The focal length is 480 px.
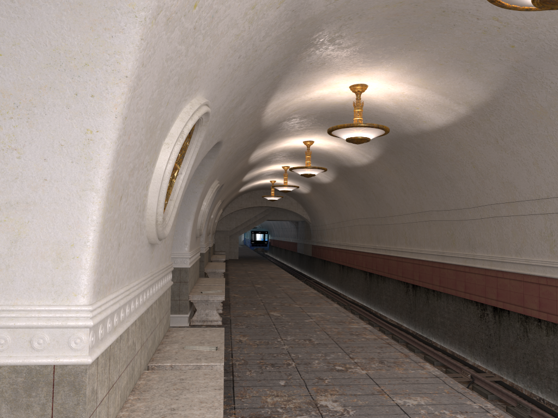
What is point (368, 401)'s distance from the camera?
455 cm

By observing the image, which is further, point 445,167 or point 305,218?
point 305,218

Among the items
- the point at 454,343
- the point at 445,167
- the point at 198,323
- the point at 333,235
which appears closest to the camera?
the point at 198,323

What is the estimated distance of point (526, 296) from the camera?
8.01 m

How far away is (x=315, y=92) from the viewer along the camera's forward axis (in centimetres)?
791

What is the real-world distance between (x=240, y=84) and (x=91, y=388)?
3.42 metres

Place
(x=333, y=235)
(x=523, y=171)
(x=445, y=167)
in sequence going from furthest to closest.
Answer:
(x=333, y=235)
(x=445, y=167)
(x=523, y=171)

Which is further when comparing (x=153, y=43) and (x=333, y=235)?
(x=333, y=235)

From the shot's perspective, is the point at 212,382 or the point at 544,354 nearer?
the point at 212,382

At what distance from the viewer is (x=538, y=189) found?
7.40 meters

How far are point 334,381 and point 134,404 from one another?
2718 mm

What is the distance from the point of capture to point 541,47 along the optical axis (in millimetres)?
5391

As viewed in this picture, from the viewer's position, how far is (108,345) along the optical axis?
2470 mm

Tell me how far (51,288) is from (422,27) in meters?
5.06

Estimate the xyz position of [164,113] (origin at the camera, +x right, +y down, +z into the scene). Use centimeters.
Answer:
(-70, -58, 294)

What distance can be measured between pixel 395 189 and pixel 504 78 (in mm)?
6702

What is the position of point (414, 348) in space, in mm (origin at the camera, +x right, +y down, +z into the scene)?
(3039, 3124, 10802)

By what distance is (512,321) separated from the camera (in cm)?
856

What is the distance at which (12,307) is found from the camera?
6.99 feet

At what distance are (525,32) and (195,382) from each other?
4.92 metres

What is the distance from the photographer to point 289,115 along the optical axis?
9.16m

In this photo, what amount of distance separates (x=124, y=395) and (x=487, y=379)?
7.46 metres

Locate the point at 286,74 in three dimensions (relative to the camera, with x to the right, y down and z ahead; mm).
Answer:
(101, -1716, 6175)
